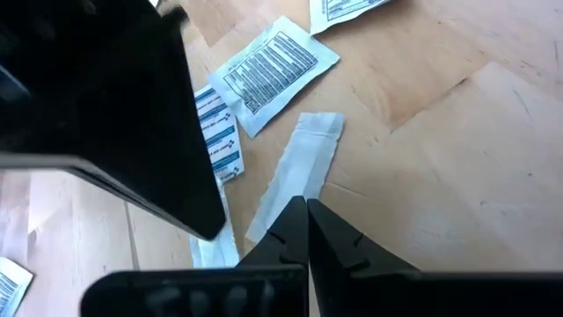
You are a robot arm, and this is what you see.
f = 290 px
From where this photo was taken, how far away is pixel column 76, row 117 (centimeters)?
6.2 cm

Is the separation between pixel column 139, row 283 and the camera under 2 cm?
no

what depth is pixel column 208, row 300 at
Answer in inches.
1.4 in

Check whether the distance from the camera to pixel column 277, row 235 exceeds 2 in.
yes

